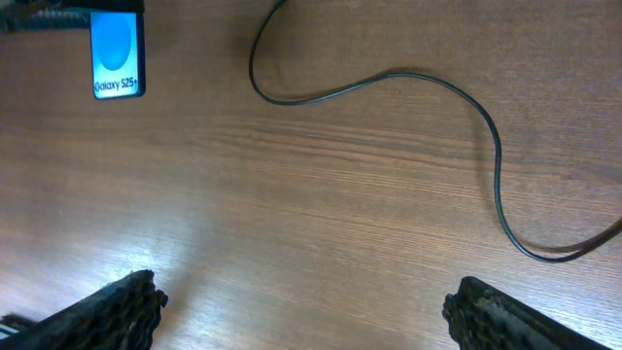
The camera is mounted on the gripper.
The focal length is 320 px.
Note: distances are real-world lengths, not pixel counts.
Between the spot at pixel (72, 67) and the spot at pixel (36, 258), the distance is 0.32m.
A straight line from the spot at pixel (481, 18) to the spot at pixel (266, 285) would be 0.37m long.
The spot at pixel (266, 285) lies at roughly 0.38m from the camera.
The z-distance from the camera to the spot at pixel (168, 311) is 0.43m.
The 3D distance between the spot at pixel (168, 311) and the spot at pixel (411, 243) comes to 0.34m.
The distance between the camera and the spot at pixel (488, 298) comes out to 0.08m.
